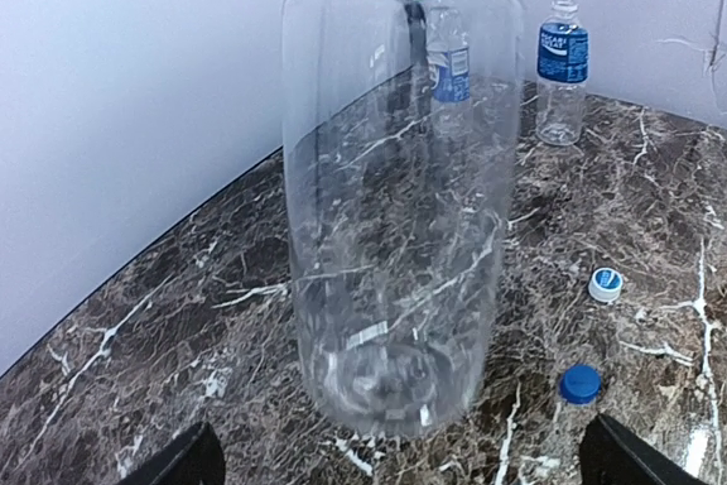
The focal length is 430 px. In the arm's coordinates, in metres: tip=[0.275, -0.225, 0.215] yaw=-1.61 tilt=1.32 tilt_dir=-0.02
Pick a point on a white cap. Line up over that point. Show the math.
White cap: at (607, 281)
Going straight down, the gripper lands: below the picture
Offset right in the picture: about 0.171 m
Offset up in the picture: about 0.205 m
Picture right, in the arm's axes = (cos(yaw), sin(yaw)) = (cos(-1.61), sin(-1.61)) = (-0.039, -0.999)
Picture up, in the arm's axes = (-sin(yaw), cos(yaw)) = (0.999, -0.039)
Move = offset right * picture right + offset up * picture up = 0.171 * (-0.039, -0.999) + 0.205 * (0.999, -0.039) = (0.198, -0.179) m
New position = tip + move = (0.275, -0.225) + (0.198, -0.179) = (0.473, -0.404) m
Length of the move = sqrt(0.198^2 + (-0.179)^2) = 0.267 m
Already lined up (within 0.02 m)? 0.267 >= 0.02, so no
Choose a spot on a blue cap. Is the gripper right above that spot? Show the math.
Blue cap: at (582, 380)
Going straight down, the gripper lands: below the picture
Offset right in the picture: about 0.119 m
Offset up in the picture: about 0.113 m
Picture right, in the arm's axes = (cos(yaw), sin(yaw)) = (cos(-1.61), sin(-1.61)) = (-0.039, -0.999)
Picture up, in the arm's axes = (-sin(yaw), cos(yaw)) = (0.999, -0.039)
Move = offset right * picture right + offset up * picture up = 0.119 * (-0.039, -0.999) + 0.113 * (0.999, -0.039) = (0.108, -0.123) m
New position = tip + move = (0.275, -0.225) + (0.108, -0.123) = (0.383, -0.348) m
Length of the move = sqrt(0.108^2 + (-0.123)^2) = 0.164 m
Lined up (within 0.02 m)? 0.164 >= 0.02, so no
